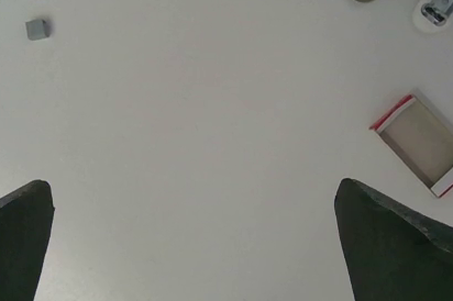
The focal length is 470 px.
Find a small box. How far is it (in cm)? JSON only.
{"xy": [412, 130], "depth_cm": 33.5}
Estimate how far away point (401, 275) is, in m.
0.102
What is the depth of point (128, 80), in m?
0.348
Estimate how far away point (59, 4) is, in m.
0.351
